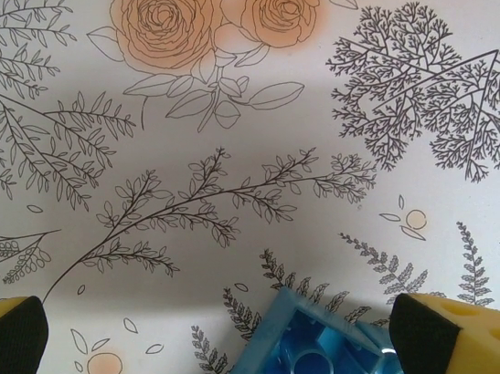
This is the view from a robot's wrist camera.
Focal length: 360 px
sideways alignment to the blue brick near (308, 368) ... 28 mm right
